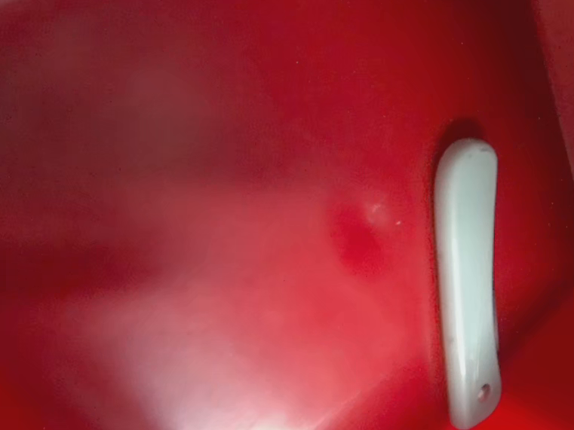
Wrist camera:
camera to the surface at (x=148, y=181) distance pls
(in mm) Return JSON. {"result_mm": 129}
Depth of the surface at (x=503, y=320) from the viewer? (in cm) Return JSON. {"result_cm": 19.9}
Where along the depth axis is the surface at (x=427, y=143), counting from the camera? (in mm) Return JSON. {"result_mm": 161}
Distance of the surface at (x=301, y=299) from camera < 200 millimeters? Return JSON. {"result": true}
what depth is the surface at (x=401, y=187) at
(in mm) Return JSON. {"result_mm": 162}
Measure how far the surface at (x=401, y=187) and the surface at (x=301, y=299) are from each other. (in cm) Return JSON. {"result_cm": 4.6}
